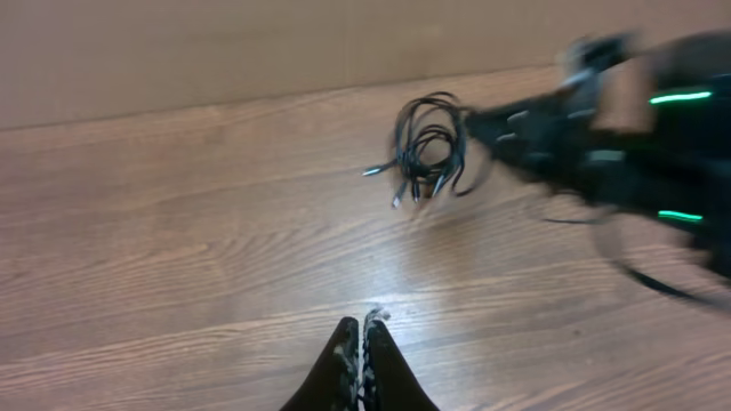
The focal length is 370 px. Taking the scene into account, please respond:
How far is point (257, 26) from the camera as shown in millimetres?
530

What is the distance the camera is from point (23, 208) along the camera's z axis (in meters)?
0.570

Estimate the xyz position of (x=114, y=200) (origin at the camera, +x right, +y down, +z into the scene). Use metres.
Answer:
(-0.398, -0.009, 0.580)

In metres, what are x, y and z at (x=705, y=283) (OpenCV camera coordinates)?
(0.522, 0.119, 0.567)

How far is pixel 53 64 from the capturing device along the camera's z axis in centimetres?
52.6

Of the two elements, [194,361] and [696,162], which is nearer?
[696,162]

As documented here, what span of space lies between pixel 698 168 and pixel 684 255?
1.580 ft

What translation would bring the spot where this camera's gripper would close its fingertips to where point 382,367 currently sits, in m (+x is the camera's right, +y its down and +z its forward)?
(0.004, -0.004, -0.027)

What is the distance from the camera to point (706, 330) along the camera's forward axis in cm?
54.1

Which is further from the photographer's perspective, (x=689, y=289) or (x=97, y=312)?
(x=689, y=289)

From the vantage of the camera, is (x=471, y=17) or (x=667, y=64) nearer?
(x=667, y=64)

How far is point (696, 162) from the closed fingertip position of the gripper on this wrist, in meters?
0.243

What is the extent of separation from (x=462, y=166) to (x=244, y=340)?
43.1cm

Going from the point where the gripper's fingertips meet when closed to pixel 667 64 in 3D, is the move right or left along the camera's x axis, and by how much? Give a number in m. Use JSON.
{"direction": "right", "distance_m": 0.182}

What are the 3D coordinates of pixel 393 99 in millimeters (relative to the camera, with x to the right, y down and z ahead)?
(48, -193, 674)

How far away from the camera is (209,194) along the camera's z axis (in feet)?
1.937

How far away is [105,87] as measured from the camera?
0.580 meters

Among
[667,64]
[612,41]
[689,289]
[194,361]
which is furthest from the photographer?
[689,289]

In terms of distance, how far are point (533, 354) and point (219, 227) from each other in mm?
497

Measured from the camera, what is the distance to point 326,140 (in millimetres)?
636

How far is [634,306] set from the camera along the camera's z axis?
0.550m

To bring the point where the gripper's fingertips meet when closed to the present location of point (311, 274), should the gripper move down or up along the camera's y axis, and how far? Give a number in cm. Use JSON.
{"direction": "down", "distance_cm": 6.7}

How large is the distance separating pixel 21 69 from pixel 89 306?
0.353 metres

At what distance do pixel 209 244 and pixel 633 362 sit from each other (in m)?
0.638

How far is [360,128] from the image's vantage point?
64.8 centimetres

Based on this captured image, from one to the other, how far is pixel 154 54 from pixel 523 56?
625 mm

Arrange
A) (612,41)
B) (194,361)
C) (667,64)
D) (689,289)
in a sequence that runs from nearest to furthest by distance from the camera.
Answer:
(667,64) → (612,41) → (194,361) → (689,289)
